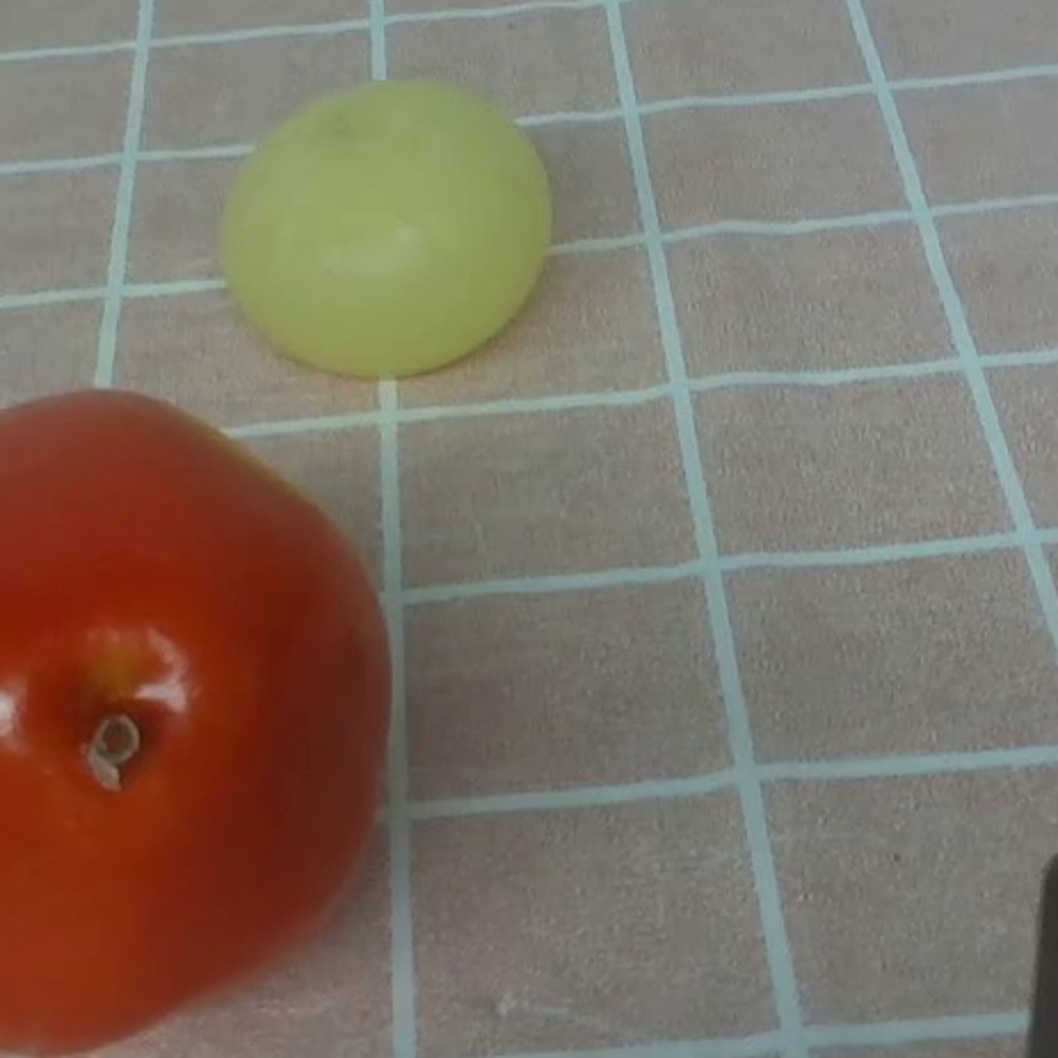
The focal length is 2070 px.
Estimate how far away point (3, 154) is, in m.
0.40
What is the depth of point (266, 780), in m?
0.22
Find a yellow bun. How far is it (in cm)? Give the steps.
Location: (382, 227)
Endpoints: (222, 229), (551, 229)
Size in pixels = 551 − 222 = 329 px
Actual size ≈ 5.3 cm
Distance = focal length × actual size ÷ size in pixels = 2070 × 5.3 ÷ 329 = 33.3 cm
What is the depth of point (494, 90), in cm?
39.9
